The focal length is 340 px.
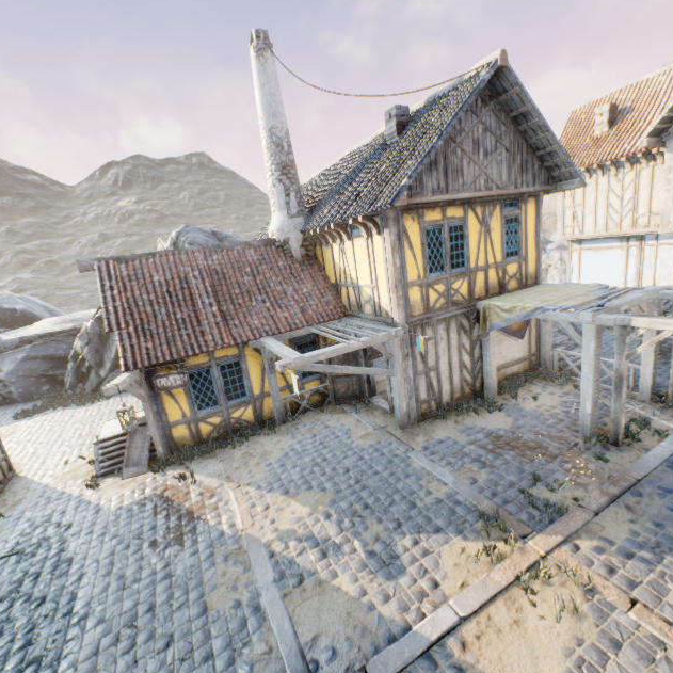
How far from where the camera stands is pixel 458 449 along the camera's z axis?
8.36 metres

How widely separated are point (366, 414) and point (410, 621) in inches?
242

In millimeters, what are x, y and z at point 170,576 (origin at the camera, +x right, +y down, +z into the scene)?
(-2946, 4242, 6056)

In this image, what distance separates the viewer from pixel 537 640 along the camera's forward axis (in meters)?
4.36

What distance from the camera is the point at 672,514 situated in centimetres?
581

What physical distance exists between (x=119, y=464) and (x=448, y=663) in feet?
30.6

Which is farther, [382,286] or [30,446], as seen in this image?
[30,446]

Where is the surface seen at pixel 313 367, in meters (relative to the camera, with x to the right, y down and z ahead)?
(-0.55, 0.72, 8.03)

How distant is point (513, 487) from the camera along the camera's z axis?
658 cm

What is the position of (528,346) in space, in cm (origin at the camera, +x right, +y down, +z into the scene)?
(649, 32, 1156)

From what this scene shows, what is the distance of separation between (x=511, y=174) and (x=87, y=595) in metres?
13.3

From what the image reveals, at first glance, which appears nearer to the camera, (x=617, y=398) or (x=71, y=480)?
(x=617, y=398)

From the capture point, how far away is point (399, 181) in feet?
24.5

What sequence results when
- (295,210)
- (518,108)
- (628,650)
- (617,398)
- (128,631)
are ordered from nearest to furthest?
1. (628,650)
2. (128,631)
3. (617,398)
4. (518,108)
5. (295,210)

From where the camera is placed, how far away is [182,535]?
6934 mm

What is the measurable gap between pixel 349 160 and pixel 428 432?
10296mm

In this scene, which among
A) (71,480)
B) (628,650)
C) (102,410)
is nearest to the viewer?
(628,650)

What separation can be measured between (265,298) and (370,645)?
346 inches

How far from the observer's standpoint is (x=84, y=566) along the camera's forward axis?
6534mm

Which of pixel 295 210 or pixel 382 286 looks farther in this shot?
pixel 295 210

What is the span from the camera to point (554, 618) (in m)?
4.58

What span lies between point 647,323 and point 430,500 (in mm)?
5423

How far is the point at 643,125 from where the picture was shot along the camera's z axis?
1318cm
